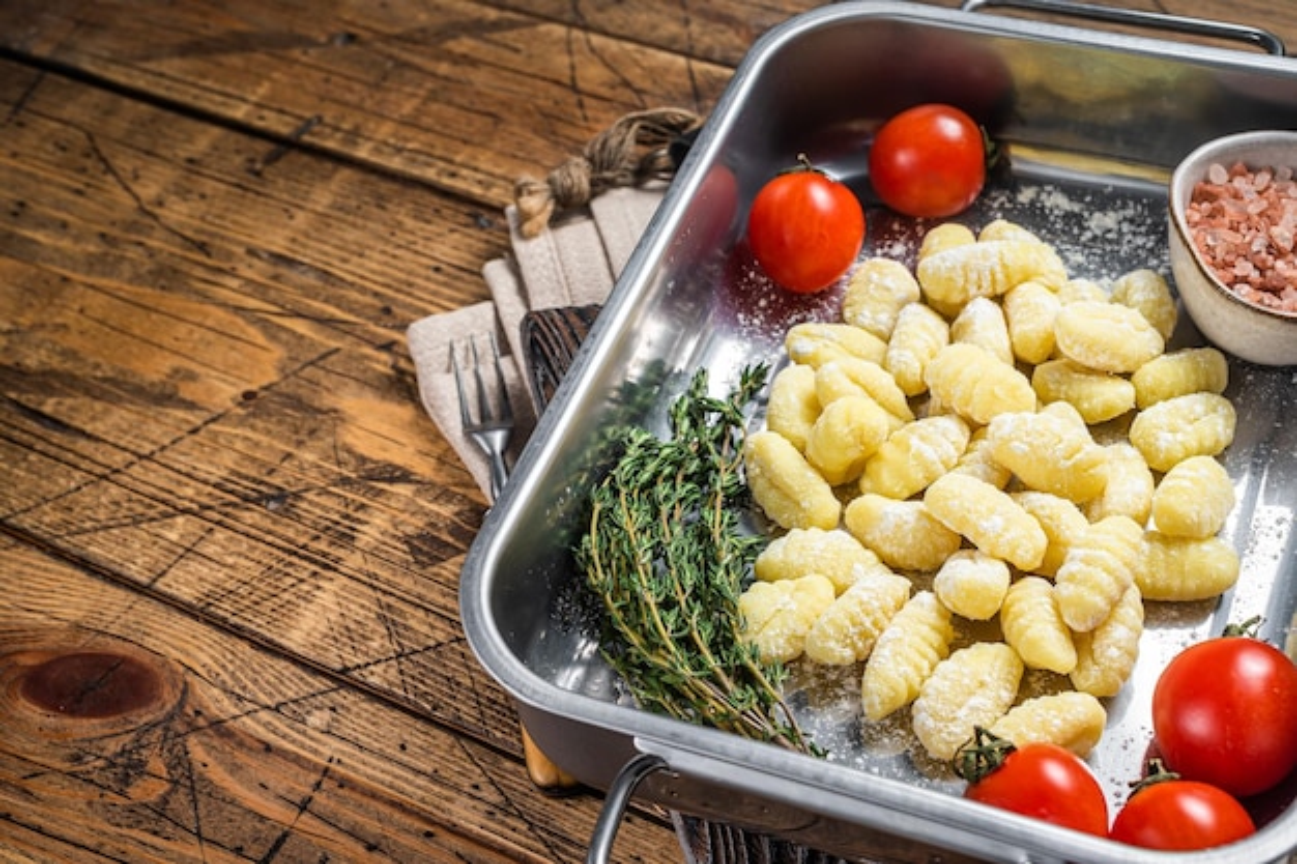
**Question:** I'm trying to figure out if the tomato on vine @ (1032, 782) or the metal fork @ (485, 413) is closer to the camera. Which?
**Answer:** the tomato on vine

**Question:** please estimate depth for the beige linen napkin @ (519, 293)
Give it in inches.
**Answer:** Maybe 30.9 inches.

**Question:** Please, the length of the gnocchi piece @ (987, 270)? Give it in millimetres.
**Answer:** That's around 44 millimetres.

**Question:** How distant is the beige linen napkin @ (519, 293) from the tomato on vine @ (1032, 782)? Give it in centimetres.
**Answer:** 27.5 centimetres or so.

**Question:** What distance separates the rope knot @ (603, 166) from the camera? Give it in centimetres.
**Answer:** It's roughly 80.9 centimetres from the lens.

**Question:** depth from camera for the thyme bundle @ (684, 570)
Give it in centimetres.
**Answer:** About 65.1 centimetres from the camera.

